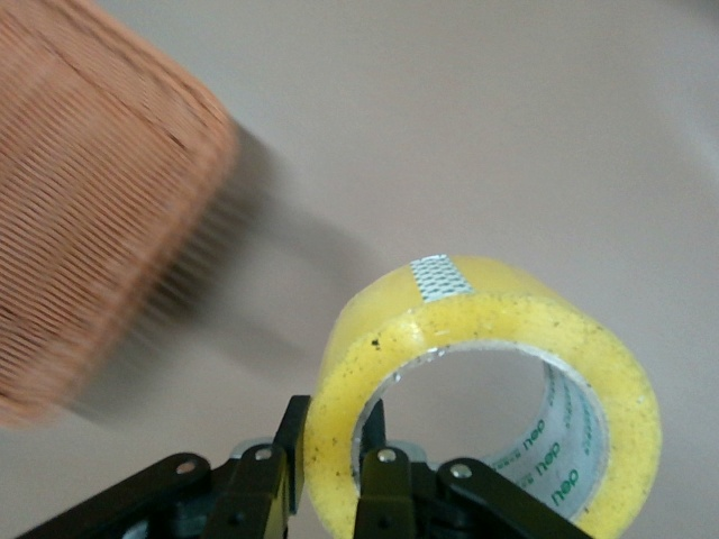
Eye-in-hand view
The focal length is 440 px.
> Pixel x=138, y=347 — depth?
I'd estimate 0.324 m.
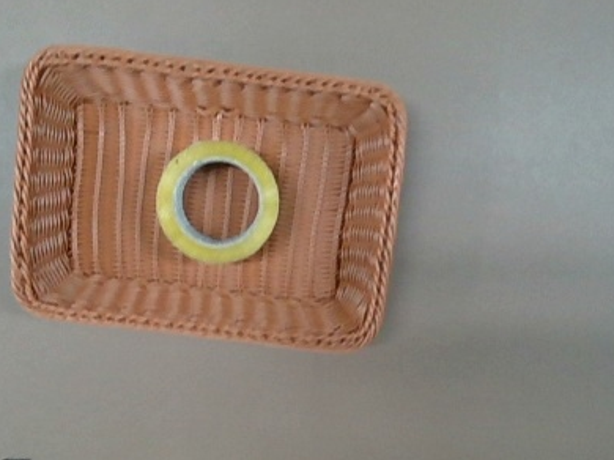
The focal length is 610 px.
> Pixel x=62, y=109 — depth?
I'd estimate 0.568 m.
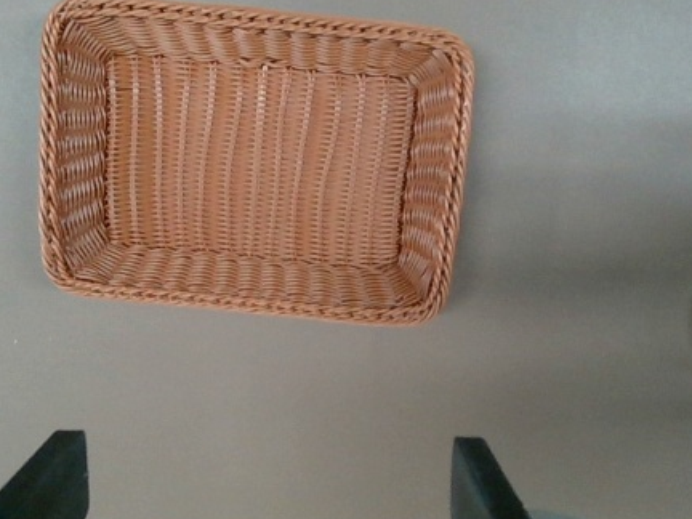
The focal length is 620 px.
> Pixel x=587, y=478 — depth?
I'd estimate 0.648 m.
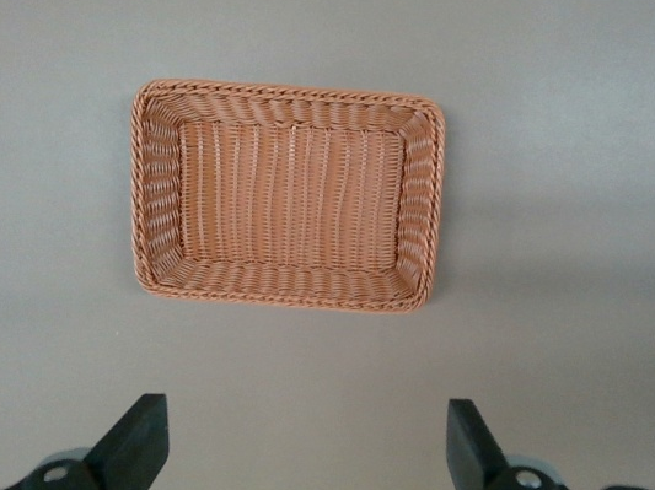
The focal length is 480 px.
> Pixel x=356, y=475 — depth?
I'd estimate 0.654 m.
